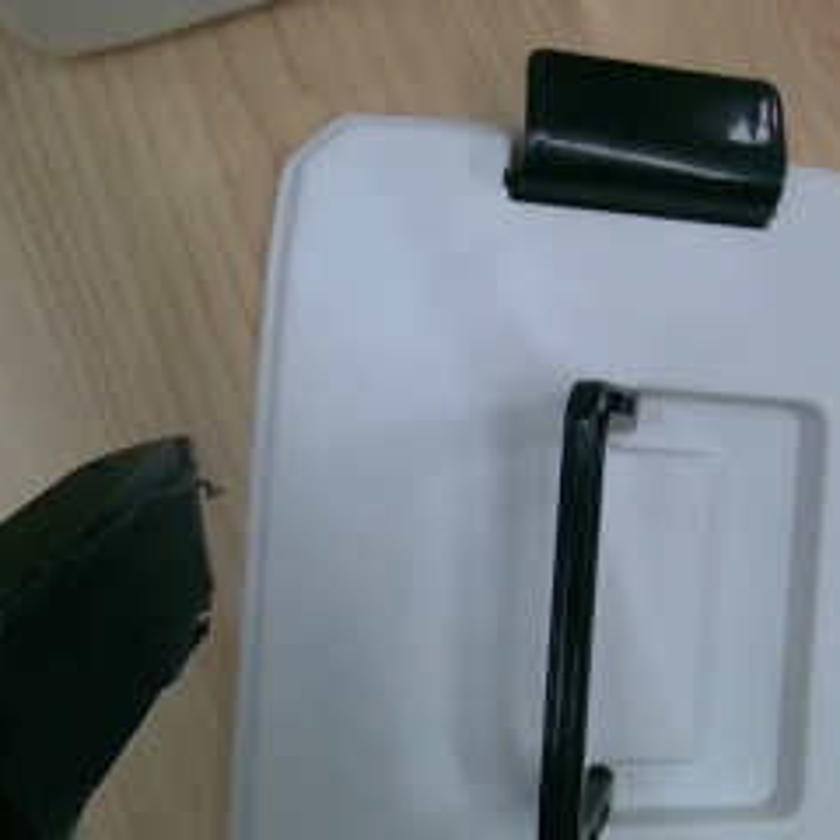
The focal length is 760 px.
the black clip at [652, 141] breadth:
0.034 m.
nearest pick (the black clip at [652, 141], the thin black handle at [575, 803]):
The thin black handle.
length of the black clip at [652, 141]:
0.067 m.
